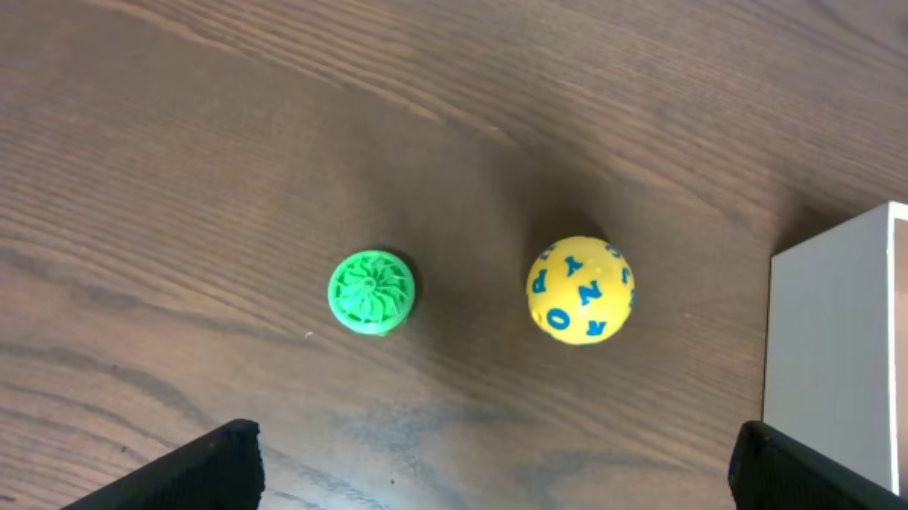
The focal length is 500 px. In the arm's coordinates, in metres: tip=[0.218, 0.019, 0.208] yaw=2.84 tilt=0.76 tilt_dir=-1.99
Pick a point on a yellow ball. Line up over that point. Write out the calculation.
Yellow ball: pixel (582, 280)
Where the gripper would land: (446, 432)
Offset right in the picture ≈ 0.069 m
Offset up in the picture ≈ 0.081 m
Picture right, in the arm's axes = (cos(yaw), sin(yaw)) = (cos(2.84), sin(2.84)) = (-0.955, 0.297)
Picture up, in the arm's axes = (-sin(yaw), cos(yaw)) = (-0.297, -0.955)
Move = offset right × picture right + offset up × picture up = 0.069 × (-0.955, 0.297) + 0.081 × (-0.297, -0.955) = (-0.090, -0.057) m
Goal = tip + move = (0.218, 0.019) + (-0.090, -0.057) = (0.128, -0.038) m
Length of the move = √((-0.090)² + (-0.057)²) = 0.107 m
Lined up to begin with (within 0.02 m)? 0.107 ≥ 0.02, so no
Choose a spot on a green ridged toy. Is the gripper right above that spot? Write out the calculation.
Green ridged toy: pixel (372, 281)
Where the gripper would land: (446, 432)
Offset right in the picture ≈ -0.049 m
Offset up in the picture ≈ 0.086 m
Picture right, in the arm's axes = (cos(yaw), sin(yaw)) = (cos(2.84), sin(2.84)) = (-0.955, 0.297)
Picture up, in the arm's axes = (-sin(yaw), cos(yaw)) = (-0.297, -0.955)
Move = offset right × picture right + offset up × picture up = -0.049 × (-0.955, 0.297) + 0.086 × (-0.297, -0.955) = (0.021, -0.097) m
Goal = tip + move = (0.218, 0.019) + (0.021, -0.097) = (0.239, -0.078) m
Length of the move = √(0.021² + (-0.097)²) = 0.099 m
Lined up (within 0.02 m)? 0.099 ≥ 0.02, so no
